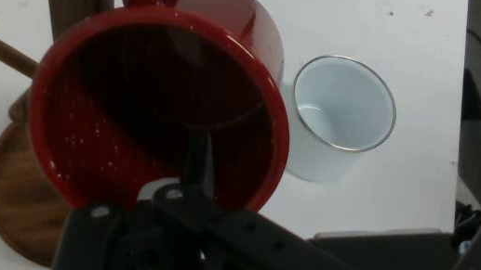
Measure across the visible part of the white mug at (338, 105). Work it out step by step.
True span ≈ 9.5 cm
Endpoints: (336, 56), (343, 172)
Span in pixels = sqrt((343 - 336)^2 + (172 - 56)^2) = 116 px
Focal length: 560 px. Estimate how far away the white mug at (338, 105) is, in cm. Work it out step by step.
Distance from the camera = focal length * true span / span in pixels = 560 * 9.5 / 116 = 45.9 cm
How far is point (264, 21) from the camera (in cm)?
24.9
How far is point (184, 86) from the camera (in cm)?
28.2
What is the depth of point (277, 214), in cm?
45.7
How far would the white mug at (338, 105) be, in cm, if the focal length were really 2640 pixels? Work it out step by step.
Distance from the camera = focal length * true span / span in pixels = 2640 * 9.5 / 116 = 216.2 cm
